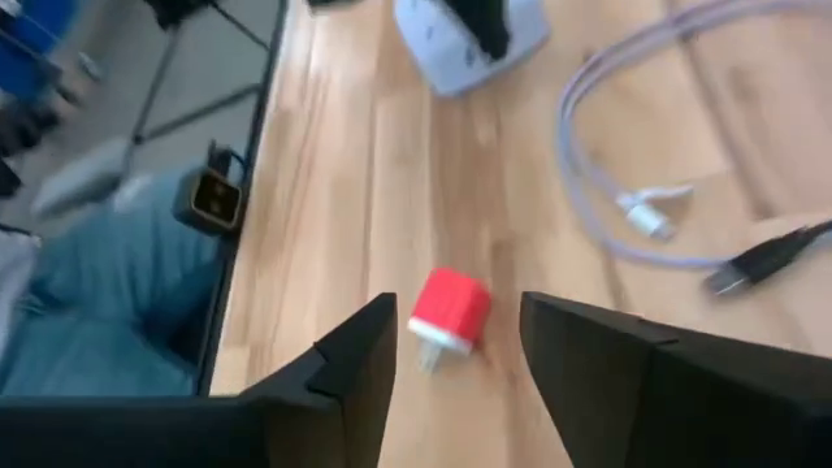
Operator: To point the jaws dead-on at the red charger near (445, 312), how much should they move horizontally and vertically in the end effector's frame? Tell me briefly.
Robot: Go 0.5 cm right and 5.8 cm down.
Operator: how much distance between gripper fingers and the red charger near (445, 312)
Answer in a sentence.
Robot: Measured from the fingertips, the red charger near (445, 312) is 11.2 cm away.
